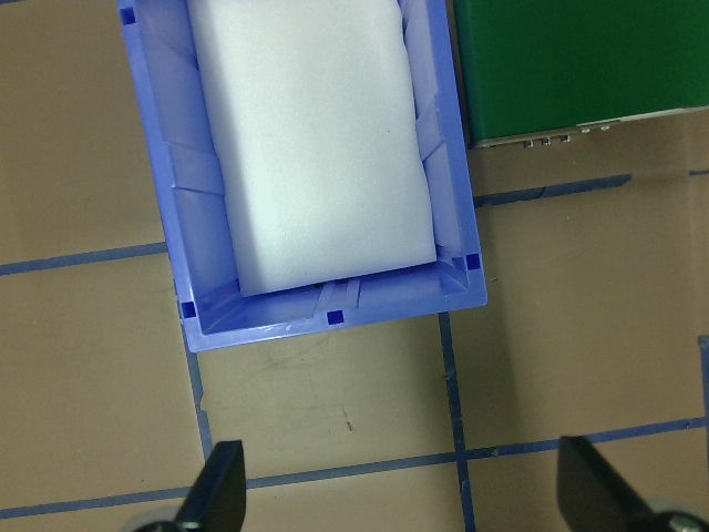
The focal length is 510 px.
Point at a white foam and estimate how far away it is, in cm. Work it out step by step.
Pixel: (306, 78)
Opposite edges: (216, 148), (413, 115)
Size in pixels = sqrt((413 - 216)**2 + (148 - 115)**2) = 200 px
Physical size ~ 17.5 cm
Distance from the camera = focal length * physical size / size in pixels = 510 * 17.5 / 200 = 44.6 cm
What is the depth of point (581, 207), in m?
0.48
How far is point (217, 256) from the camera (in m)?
0.43
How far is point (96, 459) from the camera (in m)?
0.53
